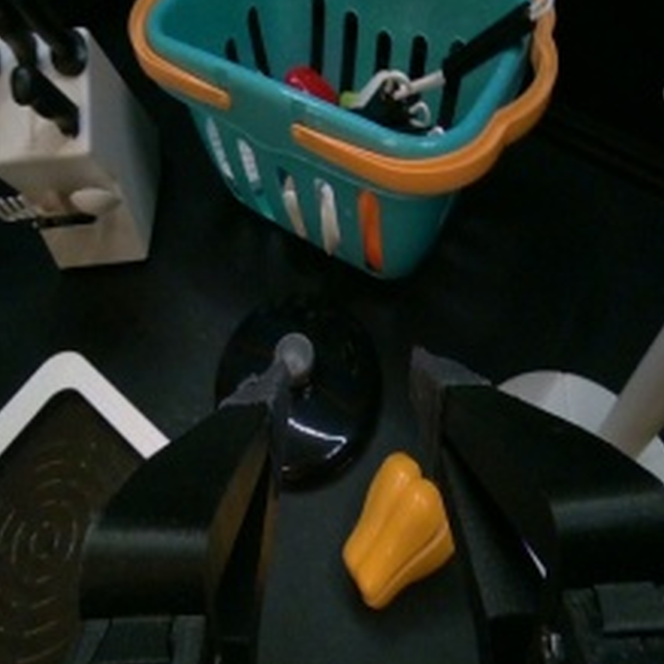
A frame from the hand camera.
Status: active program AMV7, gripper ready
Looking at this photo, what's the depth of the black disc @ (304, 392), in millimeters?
approx. 319 mm
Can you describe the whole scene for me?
Two black gripper jaws reach in from the bottom of the view over a dark surface, with a yellow pepper-shaped object and a round black lid near them. Behind is a teal basket with orange handles holding several small items, and a white block with black-handled items sits at the upper left. A white-rimmed dark tray is at the lower left, and part of a pale object with a rod is at the right edge.
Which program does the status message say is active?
AMV7
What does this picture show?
A robot gripper is held over a dark surface with a toy basket, a yellow toy pepper, a shiny black lid and a few other items on it.
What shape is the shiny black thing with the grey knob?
It is round.
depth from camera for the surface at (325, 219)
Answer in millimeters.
approx. 339 mm
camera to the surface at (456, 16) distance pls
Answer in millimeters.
approx. 360 mm
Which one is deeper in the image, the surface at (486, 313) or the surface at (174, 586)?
the surface at (486, 313)
